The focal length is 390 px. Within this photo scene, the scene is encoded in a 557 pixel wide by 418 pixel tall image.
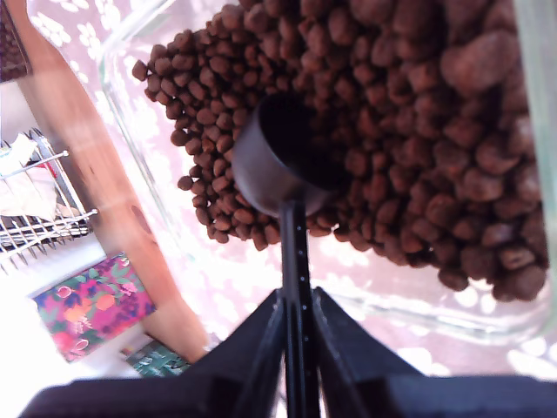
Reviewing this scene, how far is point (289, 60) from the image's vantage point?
0.473 ft

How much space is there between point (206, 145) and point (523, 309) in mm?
160

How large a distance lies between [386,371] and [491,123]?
0.222ft

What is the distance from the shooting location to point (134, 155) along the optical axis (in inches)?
14.18

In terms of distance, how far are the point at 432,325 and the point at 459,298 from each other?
2.6 centimetres

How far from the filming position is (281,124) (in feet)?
0.50

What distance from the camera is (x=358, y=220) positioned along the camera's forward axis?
149mm

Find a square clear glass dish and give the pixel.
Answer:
[408, 309]

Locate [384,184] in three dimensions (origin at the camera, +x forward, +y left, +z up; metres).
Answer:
(0.134, -0.034, 0.010)

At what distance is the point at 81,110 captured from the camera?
0.42 meters

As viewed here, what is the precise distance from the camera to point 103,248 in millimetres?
621

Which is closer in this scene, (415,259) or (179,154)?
(415,259)

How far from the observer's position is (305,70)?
0.466ft

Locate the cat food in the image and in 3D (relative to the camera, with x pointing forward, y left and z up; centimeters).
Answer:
[408, 131], at (11.9, -3.7, 2.5)

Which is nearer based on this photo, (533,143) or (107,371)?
(533,143)

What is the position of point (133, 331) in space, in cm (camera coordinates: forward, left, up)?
(66.2, 25.2, -19.7)

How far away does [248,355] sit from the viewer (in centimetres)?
8.8

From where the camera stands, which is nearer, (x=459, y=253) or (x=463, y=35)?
(x=463, y=35)

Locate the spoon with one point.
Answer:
(284,165)

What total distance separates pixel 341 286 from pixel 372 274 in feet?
0.10
